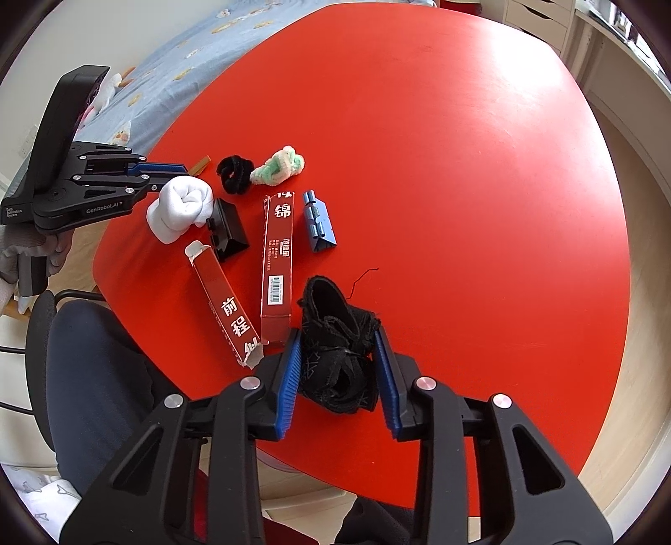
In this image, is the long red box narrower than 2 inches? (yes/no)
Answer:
Yes.
